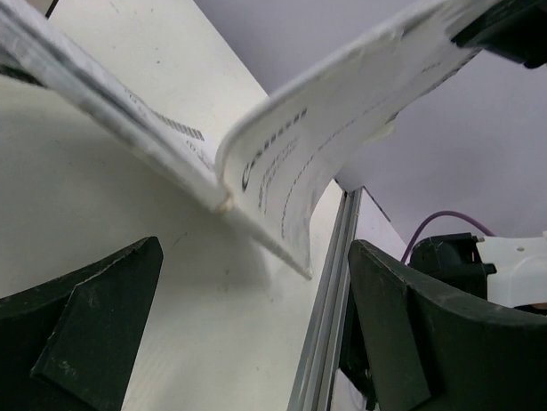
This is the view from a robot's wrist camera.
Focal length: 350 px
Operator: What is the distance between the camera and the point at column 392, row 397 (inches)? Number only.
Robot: 4
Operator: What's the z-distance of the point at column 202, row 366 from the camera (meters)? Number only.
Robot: 0.24
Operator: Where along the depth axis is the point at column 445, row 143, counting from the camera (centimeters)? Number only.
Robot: 59
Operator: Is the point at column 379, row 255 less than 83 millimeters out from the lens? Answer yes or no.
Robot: No
